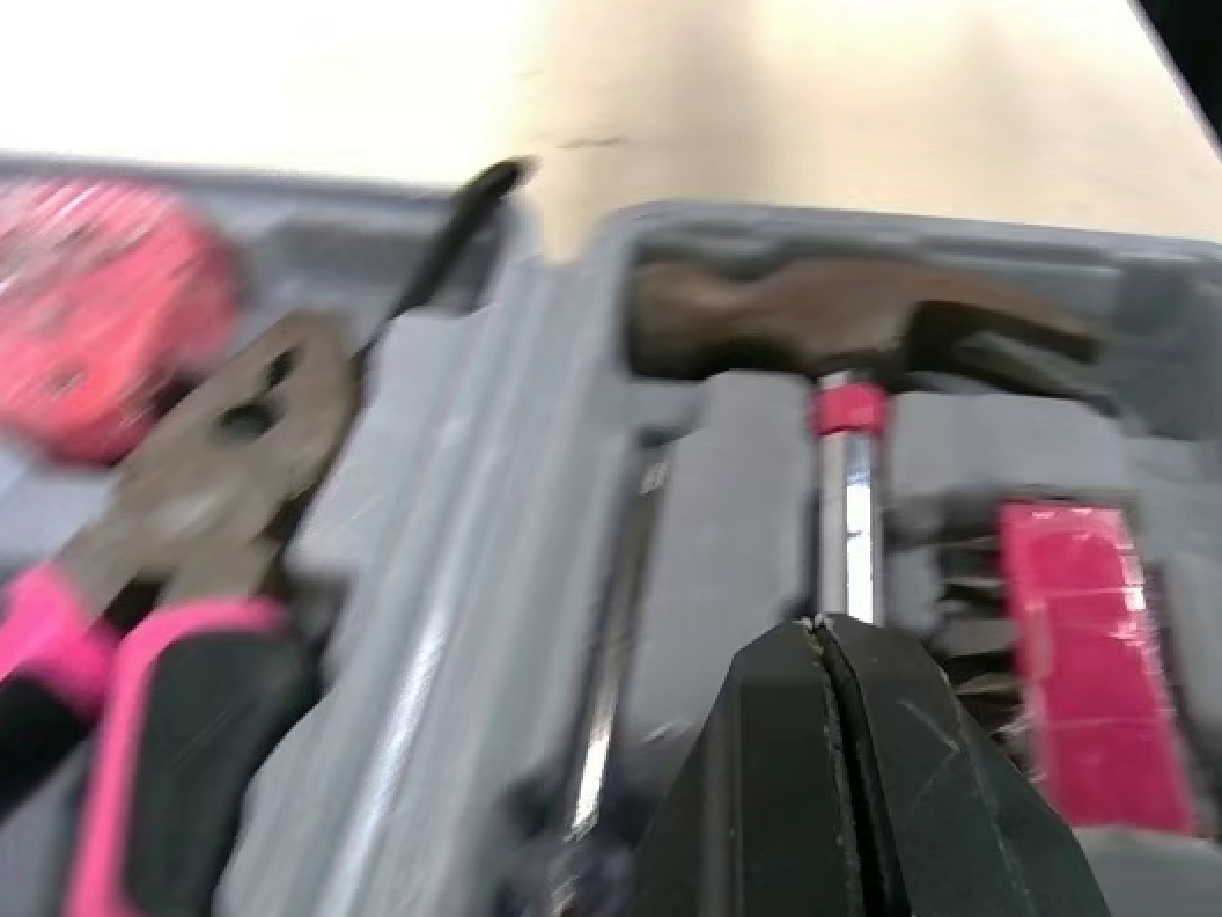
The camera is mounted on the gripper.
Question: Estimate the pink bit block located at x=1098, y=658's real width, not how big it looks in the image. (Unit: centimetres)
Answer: Around 1.8 cm.

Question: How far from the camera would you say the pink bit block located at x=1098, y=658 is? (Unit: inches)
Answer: Around 4.3 in.

